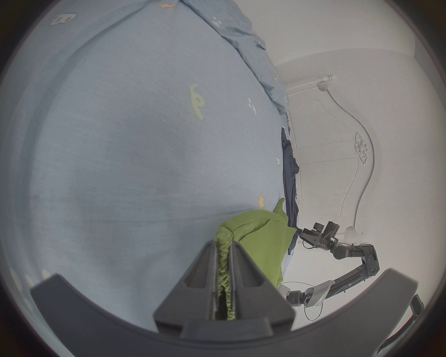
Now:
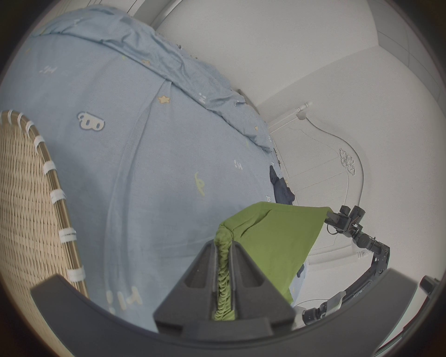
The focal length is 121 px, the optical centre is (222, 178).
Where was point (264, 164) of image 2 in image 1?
[276, 123]
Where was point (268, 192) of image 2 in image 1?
[278, 154]
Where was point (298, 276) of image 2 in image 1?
[289, 253]
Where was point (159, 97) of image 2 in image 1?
[160, 3]
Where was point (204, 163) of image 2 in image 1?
[209, 80]
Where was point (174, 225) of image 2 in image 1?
[133, 153]
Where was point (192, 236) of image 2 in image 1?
[168, 183]
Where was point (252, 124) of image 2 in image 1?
[271, 73]
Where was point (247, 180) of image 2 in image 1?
[260, 129]
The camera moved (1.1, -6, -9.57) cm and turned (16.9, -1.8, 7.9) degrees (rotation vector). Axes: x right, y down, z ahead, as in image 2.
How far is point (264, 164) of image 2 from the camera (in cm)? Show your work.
Match in image 1: (276, 123)
Lens distortion: too large to triangulate
Estimated depth ~ 66.4 cm
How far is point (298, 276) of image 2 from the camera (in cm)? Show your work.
Match in image 1: (289, 253)
Lens distortion: too large to triangulate
Estimated depth ~ 49.1 cm
